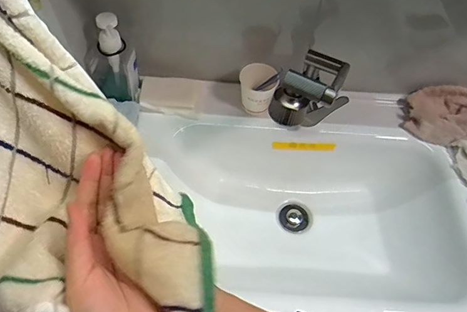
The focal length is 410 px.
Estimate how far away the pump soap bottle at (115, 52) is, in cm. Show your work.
Opposite edges: (103, 12), (118, 101)
Real size ≈ 16.3 cm
Size in pixels = √((118 − 103)² + (101 − 12)²) = 90 px
Depth = focal length × real size / size in pixels = 410 × 16.3 / 90 = 74.3 cm
